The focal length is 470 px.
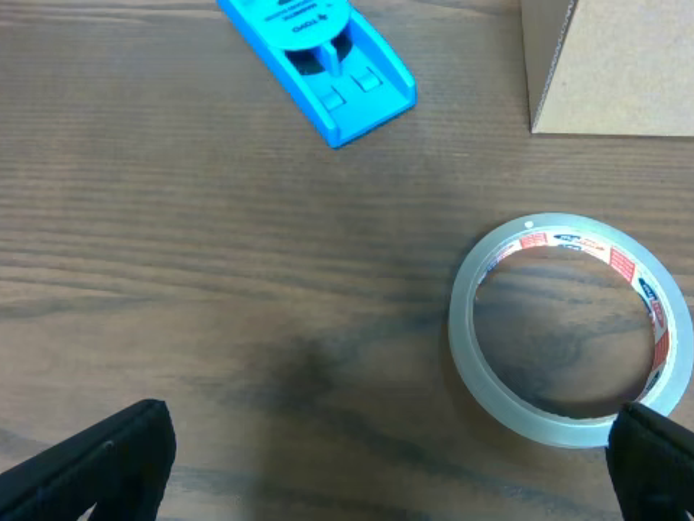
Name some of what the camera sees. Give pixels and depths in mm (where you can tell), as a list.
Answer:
- blue packet (318, 60): 246 mm
- clear tape roll (571, 332)

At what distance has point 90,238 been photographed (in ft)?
0.766

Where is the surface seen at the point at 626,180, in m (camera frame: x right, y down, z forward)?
(0.132, -0.038, 0.209)

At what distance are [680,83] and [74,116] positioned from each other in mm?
303

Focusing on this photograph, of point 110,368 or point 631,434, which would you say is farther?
point 110,368

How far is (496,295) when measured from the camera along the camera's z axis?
194mm

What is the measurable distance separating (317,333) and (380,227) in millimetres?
56

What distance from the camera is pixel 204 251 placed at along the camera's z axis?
22.3 centimetres

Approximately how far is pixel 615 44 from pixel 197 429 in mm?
222

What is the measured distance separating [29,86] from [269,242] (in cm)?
18.7

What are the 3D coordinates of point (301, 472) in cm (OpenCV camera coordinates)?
(-1.6, 7.9, 17.6)

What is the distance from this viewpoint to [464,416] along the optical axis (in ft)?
0.576

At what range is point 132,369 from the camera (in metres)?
0.202

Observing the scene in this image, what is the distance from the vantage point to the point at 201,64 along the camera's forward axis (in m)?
0.277

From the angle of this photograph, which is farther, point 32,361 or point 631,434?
point 32,361

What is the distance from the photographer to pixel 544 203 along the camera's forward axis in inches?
8.26

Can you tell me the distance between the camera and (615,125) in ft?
0.701
